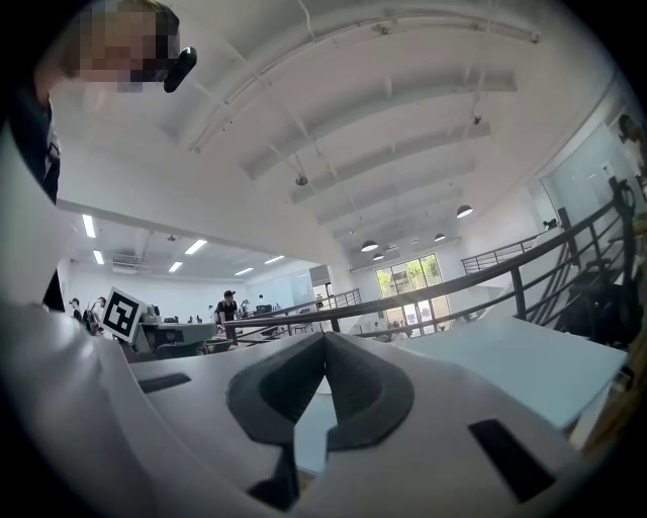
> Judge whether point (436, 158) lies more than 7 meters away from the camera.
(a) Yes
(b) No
(b)
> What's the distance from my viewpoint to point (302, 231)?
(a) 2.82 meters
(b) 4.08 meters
(b)
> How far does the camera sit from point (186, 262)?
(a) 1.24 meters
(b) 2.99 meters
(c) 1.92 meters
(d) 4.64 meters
(d)
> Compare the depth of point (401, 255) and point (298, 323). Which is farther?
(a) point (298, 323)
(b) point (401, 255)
(b)
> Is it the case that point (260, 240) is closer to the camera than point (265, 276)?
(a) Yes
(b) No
(a)
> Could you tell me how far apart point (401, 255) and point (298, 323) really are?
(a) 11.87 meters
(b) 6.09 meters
(b)
